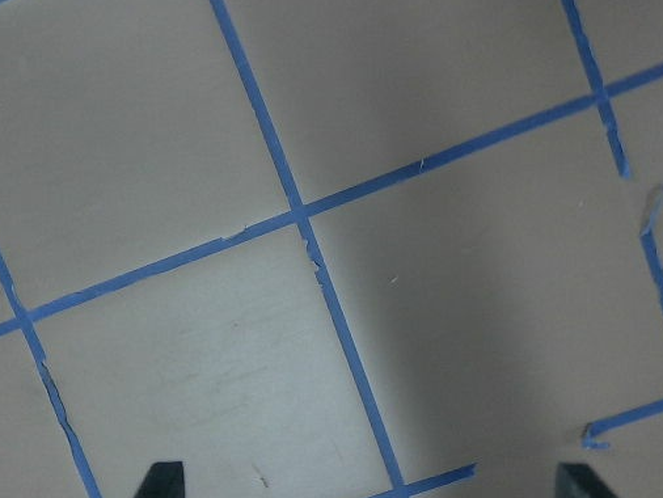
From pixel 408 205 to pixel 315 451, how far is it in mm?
211

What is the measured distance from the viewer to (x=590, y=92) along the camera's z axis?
18.02 inches

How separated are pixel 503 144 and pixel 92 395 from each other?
381 millimetres

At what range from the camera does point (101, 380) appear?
488mm

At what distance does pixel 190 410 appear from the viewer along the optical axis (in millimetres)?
488

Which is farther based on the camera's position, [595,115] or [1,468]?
[1,468]

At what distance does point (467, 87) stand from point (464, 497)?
1.060 ft

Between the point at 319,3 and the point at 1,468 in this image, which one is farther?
the point at 1,468

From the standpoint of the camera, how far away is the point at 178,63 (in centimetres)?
46.3

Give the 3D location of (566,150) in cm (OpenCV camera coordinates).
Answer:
(17.7, -7.4, 46.2)

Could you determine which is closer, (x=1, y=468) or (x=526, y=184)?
(x=526, y=184)

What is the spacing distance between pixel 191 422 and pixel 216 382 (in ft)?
0.132

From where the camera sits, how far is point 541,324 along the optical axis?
1.558 ft

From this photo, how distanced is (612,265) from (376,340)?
0.620 feet

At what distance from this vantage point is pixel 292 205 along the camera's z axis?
471 mm

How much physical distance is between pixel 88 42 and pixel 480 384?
403 mm

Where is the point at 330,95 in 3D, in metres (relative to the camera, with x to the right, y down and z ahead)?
(-0.001, -0.117, 0.463)

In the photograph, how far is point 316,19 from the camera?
1.502 ft

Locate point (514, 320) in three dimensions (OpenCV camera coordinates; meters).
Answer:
(0.142, 0.056, 0.475)

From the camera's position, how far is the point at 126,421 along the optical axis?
0.491 metres

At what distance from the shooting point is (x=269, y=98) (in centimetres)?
46.4
